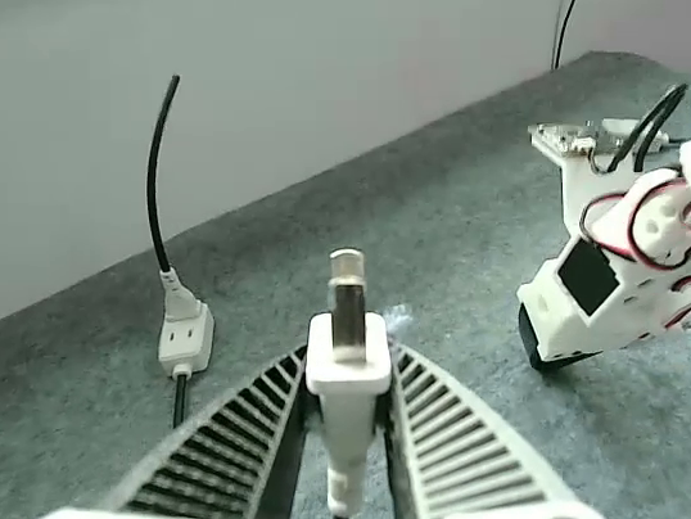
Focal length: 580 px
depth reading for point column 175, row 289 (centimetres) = 38
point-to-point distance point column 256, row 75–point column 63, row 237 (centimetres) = 20
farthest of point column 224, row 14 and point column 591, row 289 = point column 224, row 14
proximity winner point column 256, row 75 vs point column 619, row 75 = point column 256, row 75
